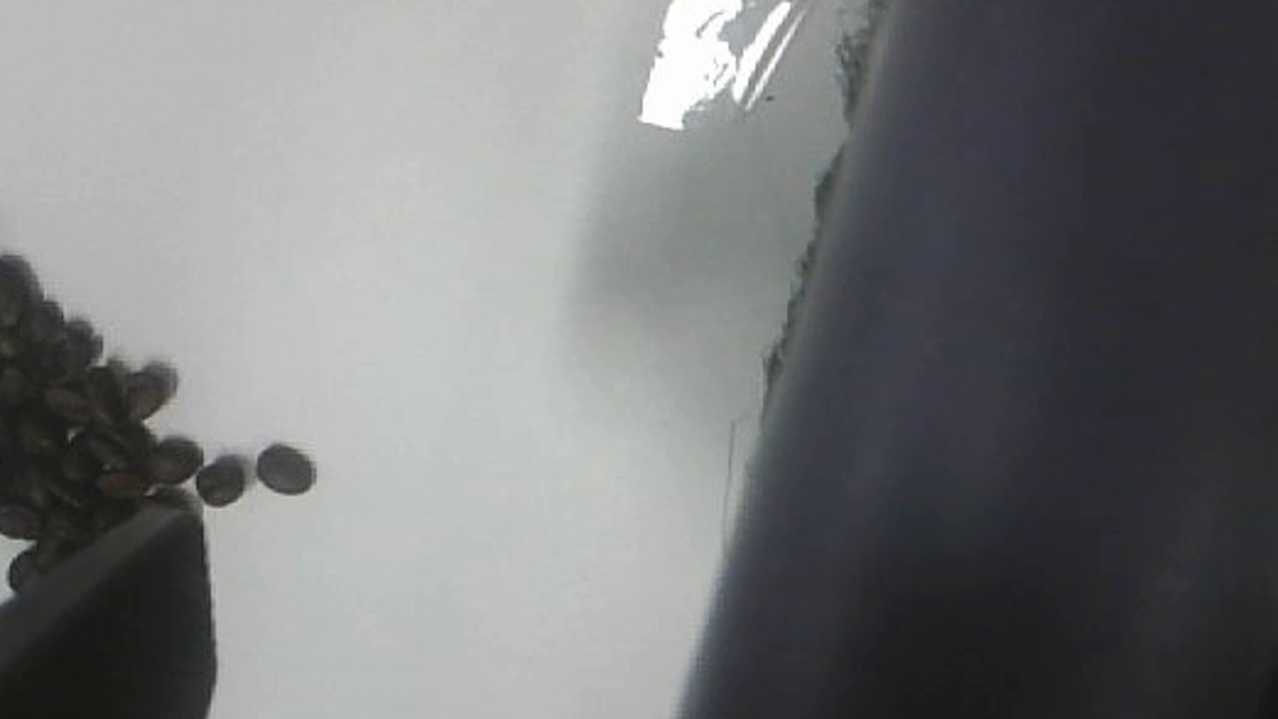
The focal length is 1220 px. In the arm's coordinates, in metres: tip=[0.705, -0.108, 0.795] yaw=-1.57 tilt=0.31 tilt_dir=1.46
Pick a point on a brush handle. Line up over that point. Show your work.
Brush handle: at (1043, 369)
Spot straight below the gripper: (775, 353)
Gap right in the image ≈ 0.031 m
Gap up in the image ≈ 0.042 m
Image right, in the arm's axes = (cos(yaw), sin(yaw)) = (cos(-1.57), sin(-1.57)) = (0.001, -1.000)
Image up, in the arm's axes = (-sin(yaw), cos(yaw)) = (1.000, 0.001)
Move = gap right · image right + gap up · image up = 0.031 · (0.001, -1.000) + 0.042 · (1.000, 0.001) = (0.042, -0.031) m
Target = tip + move = (0.705, -0.108) + (0.042, -0.031) = (0.747, -0.139) m
Distance to move = √(0.042² + (-0.031)²) = 0.052 m
Already lined up (within 0.02 m)? 0.052 ≥ 0.02, so no
